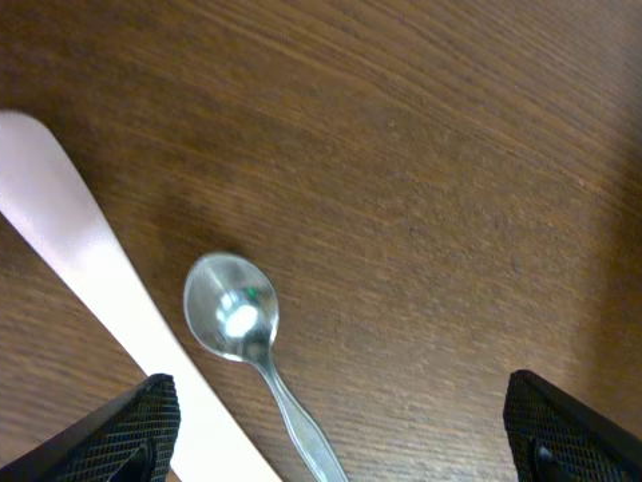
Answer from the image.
pixel of the loose shiny metal spoon: (233, 311)
the pale pink flat plastic utensil near (63, 241) vs the surface at (436, 113) closest: the pale pink flat plastic utensil near (63, 241)
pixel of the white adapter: no white adapter in this image
3D distance between the surface at (496, 83) and the surface at (451, 462): 15.5 cm
the surface at (631, 247) depth value: 19.9 cm
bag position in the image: no bag visible
